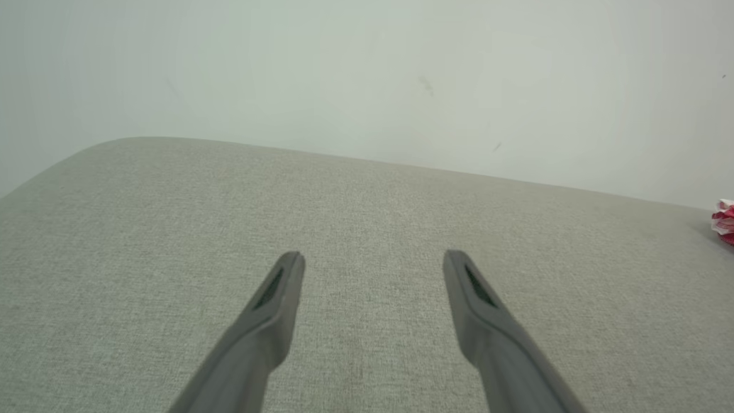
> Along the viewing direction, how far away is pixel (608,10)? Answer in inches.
21.0 in
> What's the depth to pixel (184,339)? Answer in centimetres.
18.8 cm
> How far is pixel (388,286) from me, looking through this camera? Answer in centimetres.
24.3 cm
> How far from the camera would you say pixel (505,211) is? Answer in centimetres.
35.9 cm
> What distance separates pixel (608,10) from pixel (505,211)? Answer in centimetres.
42.8 cm
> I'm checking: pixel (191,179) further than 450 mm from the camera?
no
